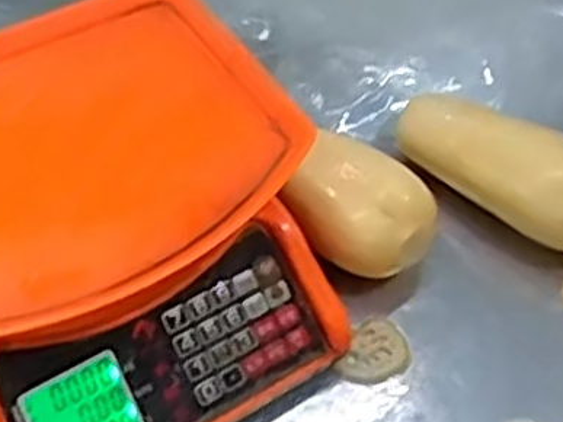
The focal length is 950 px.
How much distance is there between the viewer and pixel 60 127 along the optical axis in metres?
0.61

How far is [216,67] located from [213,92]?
21 mm

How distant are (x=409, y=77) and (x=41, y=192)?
1.070 ft

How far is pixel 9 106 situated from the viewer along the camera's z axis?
2.007ft

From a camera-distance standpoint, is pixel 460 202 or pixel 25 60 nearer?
pixel 25 60

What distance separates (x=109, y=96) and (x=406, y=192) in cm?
20.6

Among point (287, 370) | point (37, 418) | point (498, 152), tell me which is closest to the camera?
point (37, 418)

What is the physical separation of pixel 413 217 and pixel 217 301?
14.1 centimetres

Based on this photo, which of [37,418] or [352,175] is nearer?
[37,418]

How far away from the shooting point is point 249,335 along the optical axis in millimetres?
584

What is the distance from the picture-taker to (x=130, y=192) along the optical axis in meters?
0.57

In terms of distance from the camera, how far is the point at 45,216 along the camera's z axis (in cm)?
56.8

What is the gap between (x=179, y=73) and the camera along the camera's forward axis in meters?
0.62

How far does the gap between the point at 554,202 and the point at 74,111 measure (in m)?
0.33

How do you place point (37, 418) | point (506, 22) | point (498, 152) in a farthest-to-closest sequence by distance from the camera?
1. point (506, 22)
2. point (498, 152)
3. point (37, 418)

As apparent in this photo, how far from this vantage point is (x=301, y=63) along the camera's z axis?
770 mm

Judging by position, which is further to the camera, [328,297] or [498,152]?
[498,152]

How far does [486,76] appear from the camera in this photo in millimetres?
758

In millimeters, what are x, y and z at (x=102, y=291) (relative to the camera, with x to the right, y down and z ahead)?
(-99, 44, 527)

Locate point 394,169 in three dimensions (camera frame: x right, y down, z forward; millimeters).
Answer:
(77, -28, 641)

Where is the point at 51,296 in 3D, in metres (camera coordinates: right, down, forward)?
(-0.125, 0.046, 0.518)

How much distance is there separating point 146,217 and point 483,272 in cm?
28.0

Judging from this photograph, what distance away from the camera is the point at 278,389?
58.9cm
